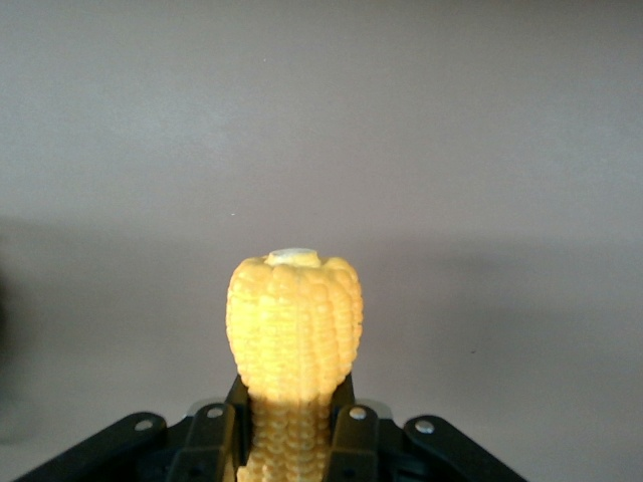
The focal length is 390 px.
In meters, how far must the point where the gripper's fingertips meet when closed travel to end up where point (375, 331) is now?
0.239

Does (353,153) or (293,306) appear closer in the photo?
(293,306)

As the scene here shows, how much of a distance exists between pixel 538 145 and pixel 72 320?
498mm

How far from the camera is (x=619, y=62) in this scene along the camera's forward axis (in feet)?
1.115

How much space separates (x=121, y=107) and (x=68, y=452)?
13.87 inches

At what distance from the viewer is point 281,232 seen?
38.1cm

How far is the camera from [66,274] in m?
0.402

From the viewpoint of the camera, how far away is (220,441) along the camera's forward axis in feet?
0.339

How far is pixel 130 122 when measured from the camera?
14.65 inches

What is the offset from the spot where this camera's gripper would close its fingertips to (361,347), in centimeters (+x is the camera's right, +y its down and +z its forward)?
(4.9, 4.7, 23.2)

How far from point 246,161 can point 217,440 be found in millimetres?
302

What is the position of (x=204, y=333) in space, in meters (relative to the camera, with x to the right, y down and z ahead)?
(-0.124, 0.095, 0.403)

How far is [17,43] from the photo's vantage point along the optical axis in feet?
1.201

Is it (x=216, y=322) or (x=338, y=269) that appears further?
(x=216, y=322)

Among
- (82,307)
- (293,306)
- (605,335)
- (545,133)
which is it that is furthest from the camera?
(82,307)

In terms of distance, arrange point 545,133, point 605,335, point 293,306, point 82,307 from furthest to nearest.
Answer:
point 82,307 → point 605,335 → point 545,133 → point 293,306

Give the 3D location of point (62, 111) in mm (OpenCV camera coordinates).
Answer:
(-254, -127, 374)

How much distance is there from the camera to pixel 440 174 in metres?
0.364

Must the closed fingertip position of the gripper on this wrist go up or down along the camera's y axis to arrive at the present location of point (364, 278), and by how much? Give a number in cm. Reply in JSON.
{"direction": "up", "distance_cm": 2.4}

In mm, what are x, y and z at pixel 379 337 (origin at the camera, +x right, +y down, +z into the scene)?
(56, 96, 393)

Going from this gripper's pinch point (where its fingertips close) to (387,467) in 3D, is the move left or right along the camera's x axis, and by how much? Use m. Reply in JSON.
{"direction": "right", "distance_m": 0.028}

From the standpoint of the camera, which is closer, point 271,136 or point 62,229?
point 271,136

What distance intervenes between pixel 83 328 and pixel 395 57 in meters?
0.417

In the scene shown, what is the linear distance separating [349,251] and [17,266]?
34.7 cm

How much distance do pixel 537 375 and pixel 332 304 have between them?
14.11 inches

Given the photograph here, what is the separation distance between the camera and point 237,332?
0.126 metres

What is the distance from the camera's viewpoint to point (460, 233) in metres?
0.372
